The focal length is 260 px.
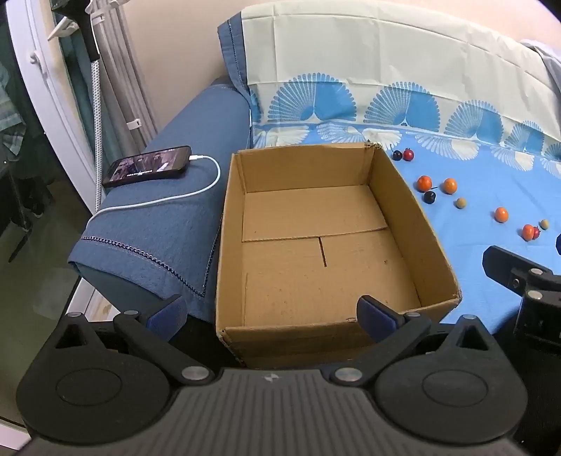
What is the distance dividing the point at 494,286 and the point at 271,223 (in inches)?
18.02

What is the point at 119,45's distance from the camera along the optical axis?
0.656 m

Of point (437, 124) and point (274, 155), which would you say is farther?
point (437, 124)

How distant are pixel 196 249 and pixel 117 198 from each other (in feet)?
0.502

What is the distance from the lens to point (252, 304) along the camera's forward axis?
37.4cm

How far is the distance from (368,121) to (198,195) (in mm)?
605

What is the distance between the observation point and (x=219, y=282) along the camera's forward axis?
28.4cm

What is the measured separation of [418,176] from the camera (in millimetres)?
582

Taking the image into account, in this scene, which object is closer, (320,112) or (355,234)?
(355,234)

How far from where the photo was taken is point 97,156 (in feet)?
2.108

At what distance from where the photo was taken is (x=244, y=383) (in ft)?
0.185

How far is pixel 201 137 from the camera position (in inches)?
19.42

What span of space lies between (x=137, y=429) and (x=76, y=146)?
1.175m

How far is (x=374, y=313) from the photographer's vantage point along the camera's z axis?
0.112 meters

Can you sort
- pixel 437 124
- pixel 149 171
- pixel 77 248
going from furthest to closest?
pixel 437 124
pixel 149 171
pixel 77 248

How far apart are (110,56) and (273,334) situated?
34.00 inches

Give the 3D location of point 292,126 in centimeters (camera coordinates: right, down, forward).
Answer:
(5.9, -33.9, 76.9)

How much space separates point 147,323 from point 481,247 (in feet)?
1.920

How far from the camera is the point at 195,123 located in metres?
0.534

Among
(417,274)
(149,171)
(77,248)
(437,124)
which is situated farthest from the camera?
(437,124)

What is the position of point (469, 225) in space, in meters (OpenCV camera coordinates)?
(0.437, -0.021, 0.461)

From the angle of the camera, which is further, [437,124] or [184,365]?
[437,124]

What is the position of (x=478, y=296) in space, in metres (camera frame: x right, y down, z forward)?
(0.369, 0.112, 0.354)
